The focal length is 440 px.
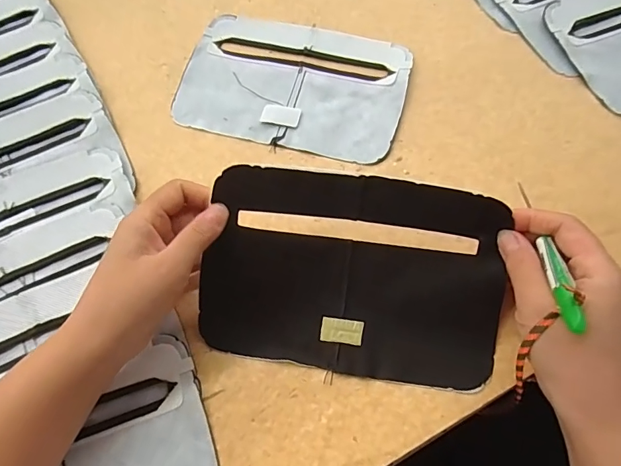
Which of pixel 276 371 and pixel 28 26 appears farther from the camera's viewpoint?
pixel 28 26

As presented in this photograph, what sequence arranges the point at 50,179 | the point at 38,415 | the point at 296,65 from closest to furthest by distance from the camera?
the point at 38,415 < the point at 50,179 < the point at 296,65

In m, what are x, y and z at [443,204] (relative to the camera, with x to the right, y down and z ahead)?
(0.085, -0.019, 0.285)

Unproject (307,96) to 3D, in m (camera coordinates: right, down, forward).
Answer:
(-0.003, -0.117, 0.378)

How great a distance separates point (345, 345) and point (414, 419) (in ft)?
0.198

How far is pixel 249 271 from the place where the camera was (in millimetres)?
302

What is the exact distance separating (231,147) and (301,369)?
0.188 meters

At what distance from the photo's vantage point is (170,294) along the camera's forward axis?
0.840ft

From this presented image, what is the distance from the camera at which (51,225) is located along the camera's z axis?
1.105 ft

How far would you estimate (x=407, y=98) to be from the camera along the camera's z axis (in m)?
0.372

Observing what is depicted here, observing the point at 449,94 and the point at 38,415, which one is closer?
the point at 38,415

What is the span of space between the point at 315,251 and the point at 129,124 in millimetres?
206

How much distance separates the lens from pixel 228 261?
0.299 m

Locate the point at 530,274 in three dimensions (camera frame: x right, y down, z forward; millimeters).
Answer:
(128, 24, 260)

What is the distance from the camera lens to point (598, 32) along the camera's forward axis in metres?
0.383

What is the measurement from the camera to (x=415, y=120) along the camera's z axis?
1.194 feet

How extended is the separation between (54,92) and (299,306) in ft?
0.969

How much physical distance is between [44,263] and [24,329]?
0.166ft

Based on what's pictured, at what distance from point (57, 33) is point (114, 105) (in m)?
0.106

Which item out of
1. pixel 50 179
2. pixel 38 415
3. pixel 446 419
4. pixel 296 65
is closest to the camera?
pixel 38 415

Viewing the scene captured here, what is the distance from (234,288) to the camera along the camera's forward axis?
0.988 feet

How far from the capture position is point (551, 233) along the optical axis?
0.877ft

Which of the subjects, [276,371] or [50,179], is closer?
[276,371]
